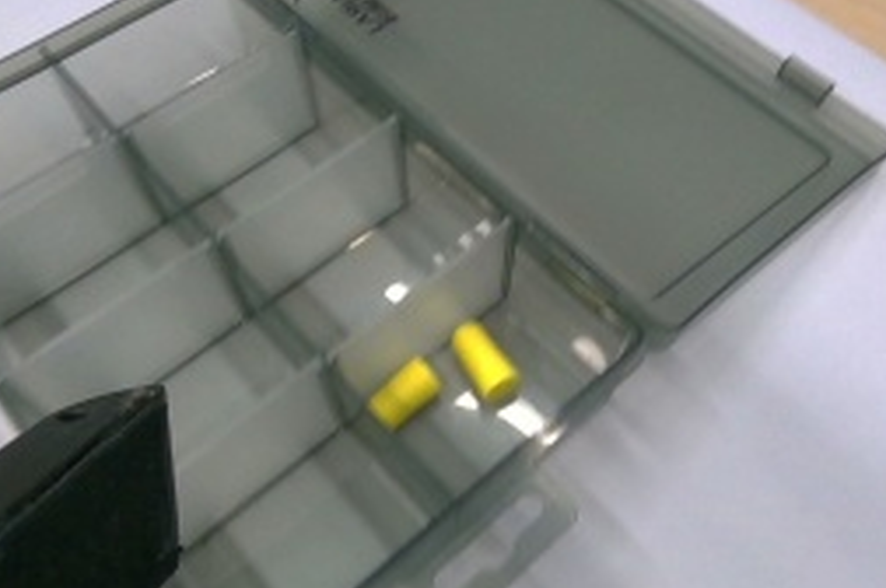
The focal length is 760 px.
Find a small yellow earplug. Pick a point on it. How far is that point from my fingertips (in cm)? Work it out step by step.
Where the fingertips would meet: at (528, 397), depth ≈ 11.2 cm
Small yellow earplug: at (492, 372), depth ≈ 21.8 cm
Ahead = object depth − fingertip depth = 21.8 − 11.2 = 10.6 cm
Right of the fingertips ≈ -0.2 cm
Down from the fingertips ≈ -0.1 cm
Straight-line distance = √(ahead² + right² + down²) = √(10.6² + (-0.2)² + (-0.1)²) = 10.6 cm
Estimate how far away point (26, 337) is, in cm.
23.3
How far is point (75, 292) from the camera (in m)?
0.240
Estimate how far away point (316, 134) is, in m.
0.270
